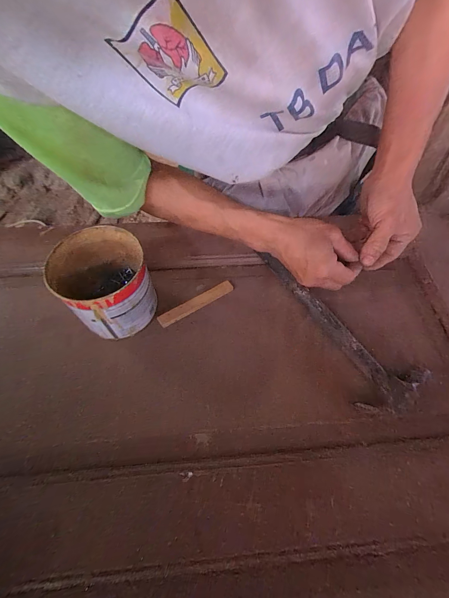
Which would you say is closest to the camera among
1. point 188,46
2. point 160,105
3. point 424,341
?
point 188,46

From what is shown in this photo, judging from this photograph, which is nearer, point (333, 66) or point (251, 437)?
point (333, 66)

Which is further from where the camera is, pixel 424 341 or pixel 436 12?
pixel 424 341

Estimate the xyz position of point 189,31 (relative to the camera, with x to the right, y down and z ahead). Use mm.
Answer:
(-25, -194, 197)

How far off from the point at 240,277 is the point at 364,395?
22.6cm

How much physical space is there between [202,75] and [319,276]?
0.23 meters

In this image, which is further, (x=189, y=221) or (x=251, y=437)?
(x=189, y=221)

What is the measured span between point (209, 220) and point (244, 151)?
0.10 meters

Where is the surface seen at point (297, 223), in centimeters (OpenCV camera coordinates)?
(9.0, -9.3, 33.2)

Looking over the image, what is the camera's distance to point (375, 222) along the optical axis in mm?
339

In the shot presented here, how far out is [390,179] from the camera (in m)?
0.33

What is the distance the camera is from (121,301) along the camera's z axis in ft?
0.99

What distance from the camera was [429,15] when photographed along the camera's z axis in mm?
266

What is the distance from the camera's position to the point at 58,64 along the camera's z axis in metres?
0.18

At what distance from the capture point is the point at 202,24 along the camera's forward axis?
0.638 feet

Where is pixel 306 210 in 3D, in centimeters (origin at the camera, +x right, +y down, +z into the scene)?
(13.9, -15.0, 45.8)

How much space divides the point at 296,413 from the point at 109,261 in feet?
1.05

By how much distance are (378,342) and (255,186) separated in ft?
0.93

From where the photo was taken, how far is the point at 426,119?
300mm

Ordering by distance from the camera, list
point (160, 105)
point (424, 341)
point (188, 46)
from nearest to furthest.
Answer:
point (188, 46) < point (160, 105) < point (424, 341)

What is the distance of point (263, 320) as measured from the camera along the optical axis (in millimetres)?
393

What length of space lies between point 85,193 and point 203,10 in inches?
8.15

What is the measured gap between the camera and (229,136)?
0.894ft
